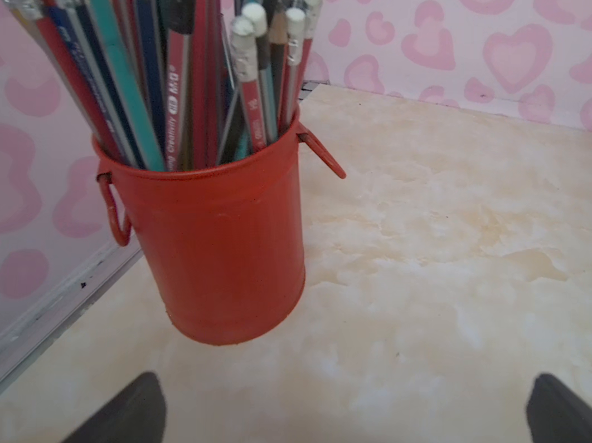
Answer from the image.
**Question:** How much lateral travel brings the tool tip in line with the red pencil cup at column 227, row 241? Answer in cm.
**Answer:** I need to move sideways to line up with the red pencil cup at column 227, row 241, and the move is 5.5 cm left.

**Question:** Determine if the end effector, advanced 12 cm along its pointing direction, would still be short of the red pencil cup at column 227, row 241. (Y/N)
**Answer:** N.

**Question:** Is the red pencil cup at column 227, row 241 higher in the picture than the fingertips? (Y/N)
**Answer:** Y.

